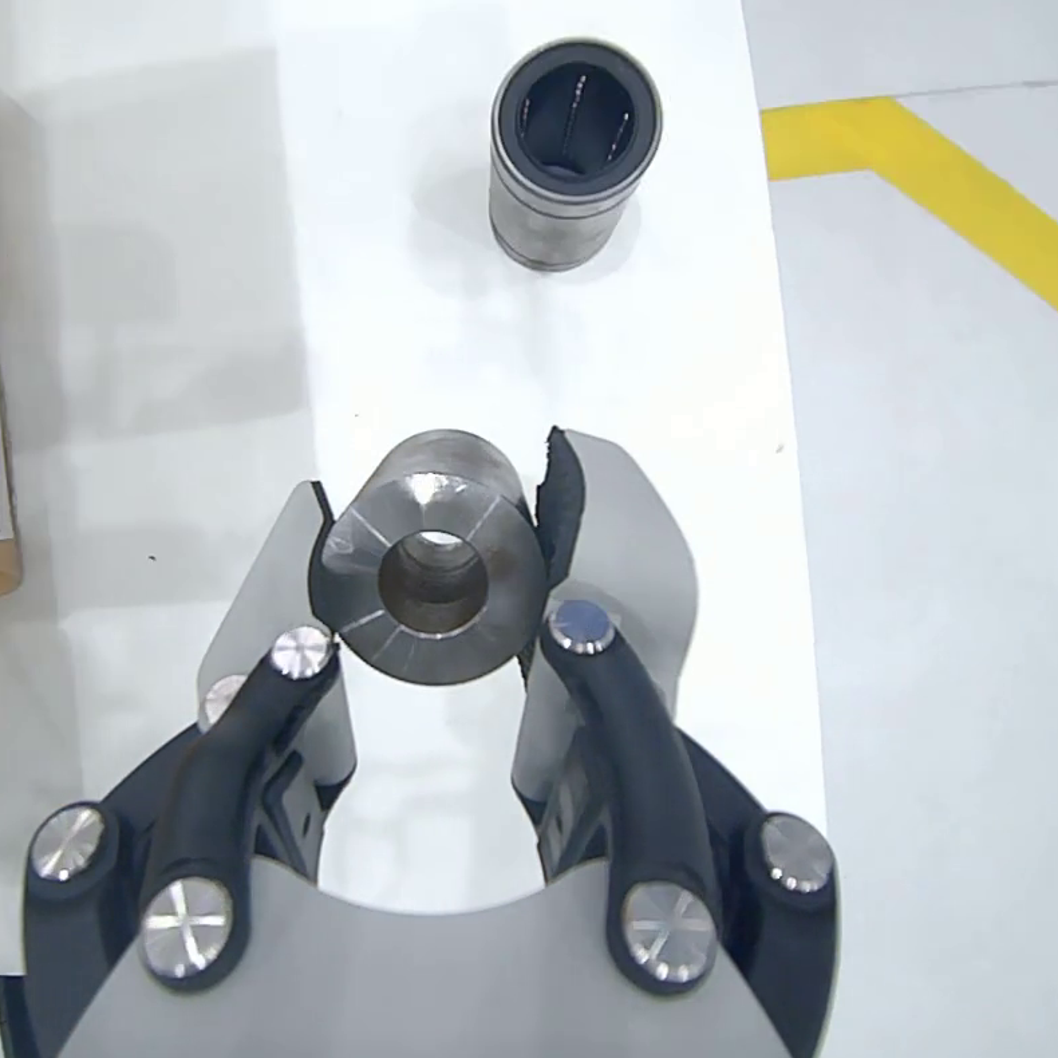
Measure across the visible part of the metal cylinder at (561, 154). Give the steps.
True size ≈ 4.9 cm
Endpoints: (491, 153), (652, 156)
Size in the image = √((652 - 491)² + (156 - 153)²) = 161 px
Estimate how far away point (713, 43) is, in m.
0.250
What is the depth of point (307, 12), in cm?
26.3
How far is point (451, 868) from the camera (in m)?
0.270
